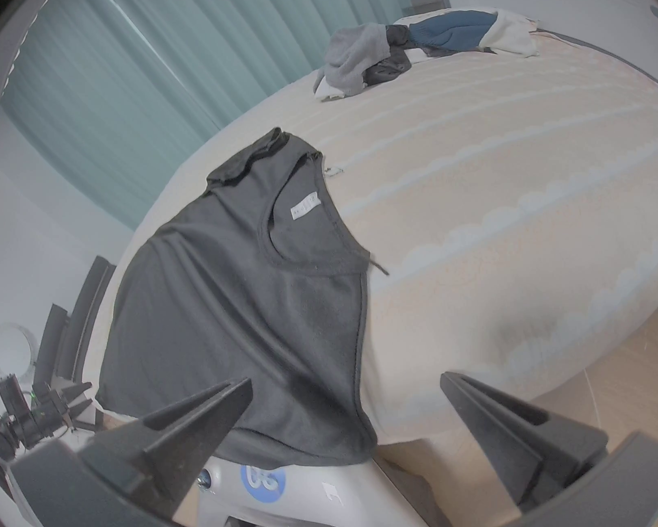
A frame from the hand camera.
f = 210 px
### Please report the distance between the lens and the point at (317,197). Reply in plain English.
20.1 centimeters.

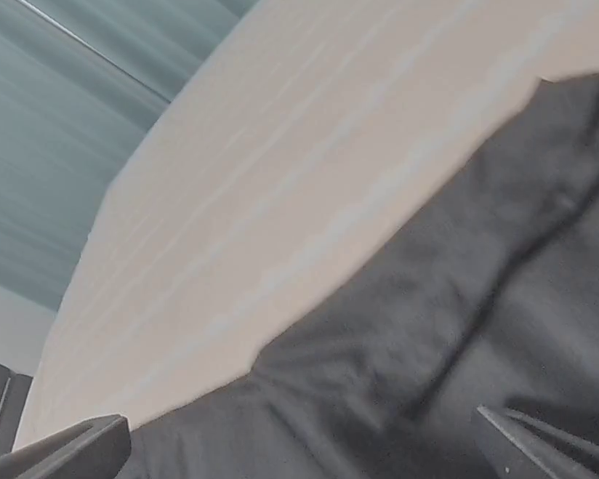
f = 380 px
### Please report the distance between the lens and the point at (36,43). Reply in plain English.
110.0 centimeters.

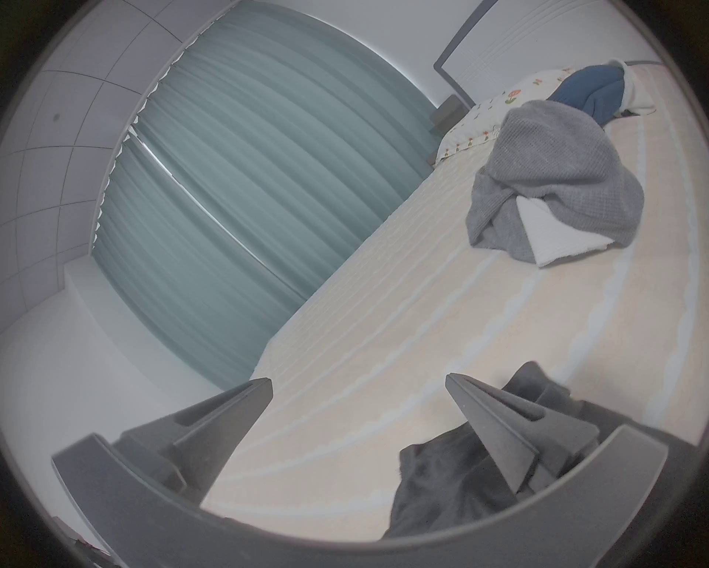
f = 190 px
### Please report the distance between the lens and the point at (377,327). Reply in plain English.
31.9 centimeters.

